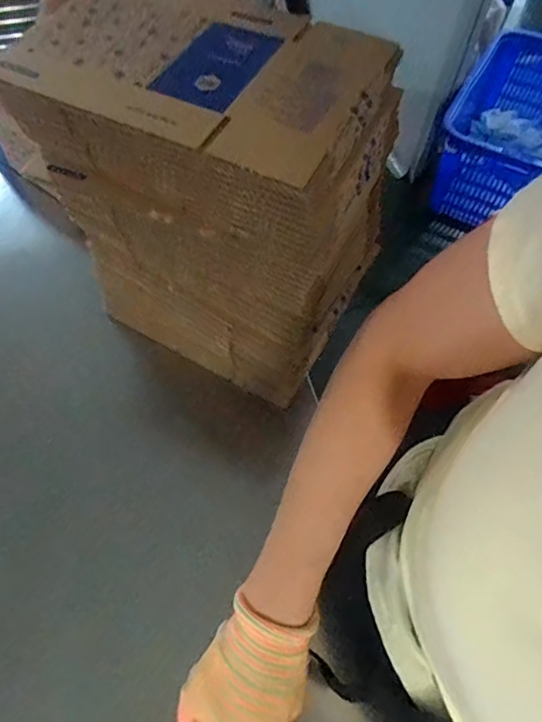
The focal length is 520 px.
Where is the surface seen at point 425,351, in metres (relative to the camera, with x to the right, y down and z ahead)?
(0.096, -0.006, 0.327)

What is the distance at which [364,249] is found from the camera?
0.641 metres

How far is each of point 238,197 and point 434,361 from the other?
8.23 inches

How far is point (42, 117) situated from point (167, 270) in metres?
0.210

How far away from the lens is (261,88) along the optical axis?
41.2cm

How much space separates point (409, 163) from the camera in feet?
5.998

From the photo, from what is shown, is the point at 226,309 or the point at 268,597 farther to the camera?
the point at 226,309

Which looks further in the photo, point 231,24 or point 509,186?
point 509,186

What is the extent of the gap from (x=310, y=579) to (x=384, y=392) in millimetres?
149

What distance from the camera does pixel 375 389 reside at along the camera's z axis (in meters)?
0.366

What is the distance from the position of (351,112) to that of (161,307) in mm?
369

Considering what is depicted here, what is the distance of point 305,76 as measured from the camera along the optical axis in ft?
1.374

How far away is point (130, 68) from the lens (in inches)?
16.92

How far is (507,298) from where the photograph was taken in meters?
0.238

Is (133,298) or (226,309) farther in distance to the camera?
(133,298)

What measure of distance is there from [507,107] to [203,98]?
1.950 metres

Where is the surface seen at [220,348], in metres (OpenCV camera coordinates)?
(-0.066, -0.017, 0.683)

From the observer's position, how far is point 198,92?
0.415m

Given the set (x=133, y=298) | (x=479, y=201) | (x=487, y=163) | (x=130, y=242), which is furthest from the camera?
(x=479, y=201)

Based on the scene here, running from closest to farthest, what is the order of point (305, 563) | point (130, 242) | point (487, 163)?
point (305, 563) < point (130, 242) < point (487, 163)

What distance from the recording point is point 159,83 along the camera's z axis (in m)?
0.422

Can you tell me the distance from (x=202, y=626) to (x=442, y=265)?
3.596ft

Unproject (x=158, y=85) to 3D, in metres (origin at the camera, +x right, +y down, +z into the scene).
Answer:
(-0.095, -0.233, 0.421)
